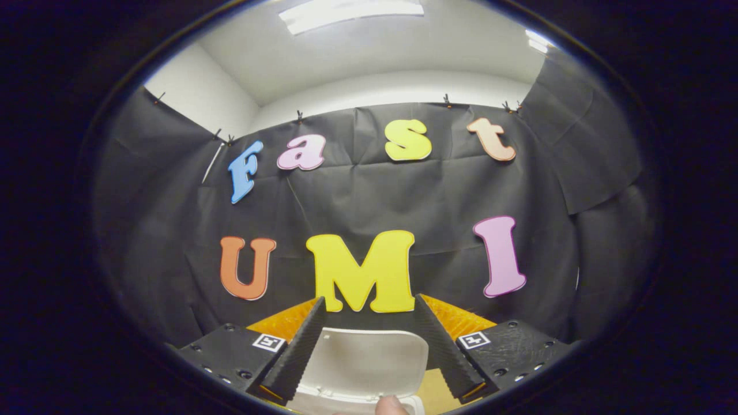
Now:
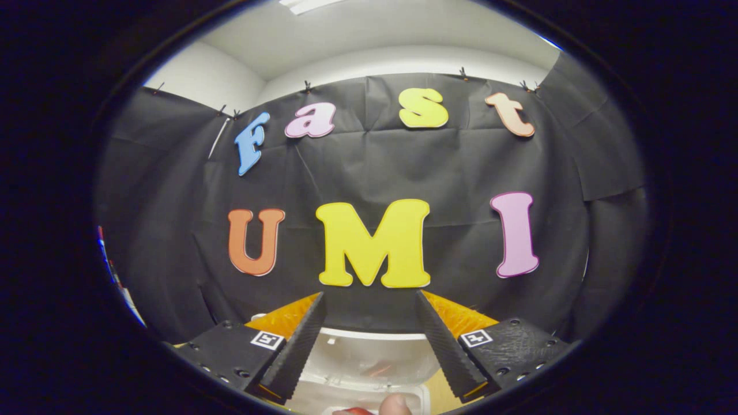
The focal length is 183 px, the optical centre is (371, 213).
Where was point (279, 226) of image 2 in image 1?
[270, 255]
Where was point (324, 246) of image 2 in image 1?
[314, 275]
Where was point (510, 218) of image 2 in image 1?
[493, 242]
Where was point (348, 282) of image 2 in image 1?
[338, 308]
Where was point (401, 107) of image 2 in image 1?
[387, 140]
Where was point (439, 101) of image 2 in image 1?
[423, 132]
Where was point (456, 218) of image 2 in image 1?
[441, 246]
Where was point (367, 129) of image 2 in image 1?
[355, 162]
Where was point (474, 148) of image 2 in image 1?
[456, 178]
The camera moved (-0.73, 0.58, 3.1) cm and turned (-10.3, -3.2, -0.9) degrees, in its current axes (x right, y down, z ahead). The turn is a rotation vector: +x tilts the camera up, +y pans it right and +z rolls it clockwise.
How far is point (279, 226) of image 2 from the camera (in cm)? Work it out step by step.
In image 1: (270, 255)
Lens distortion: too large to triangulate
Depth ≈ 61.0 cm
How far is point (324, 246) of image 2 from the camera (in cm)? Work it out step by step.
In image 1: (314, 275)
Lens distortion: too large to triangulate
Depth ≈ 57.4 cm
